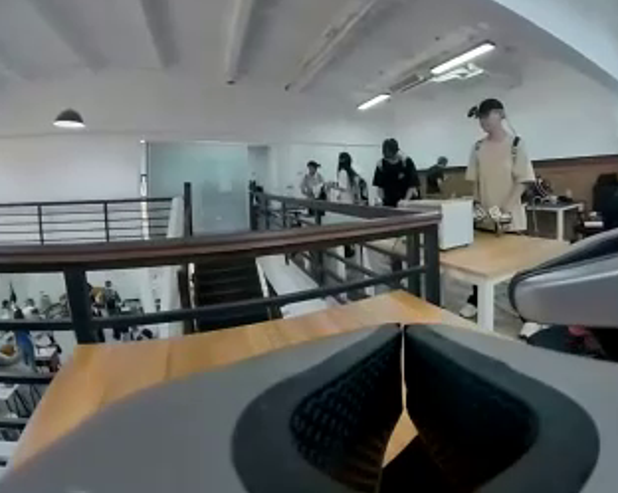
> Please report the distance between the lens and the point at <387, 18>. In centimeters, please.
309.2 cm.
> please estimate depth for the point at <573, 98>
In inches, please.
106.8 in.
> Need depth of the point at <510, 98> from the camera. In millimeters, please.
3666 mm.
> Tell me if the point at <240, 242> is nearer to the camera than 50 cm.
No.
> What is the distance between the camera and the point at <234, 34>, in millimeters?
3746 mm.
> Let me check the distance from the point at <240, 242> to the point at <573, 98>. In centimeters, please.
462.0 cm.
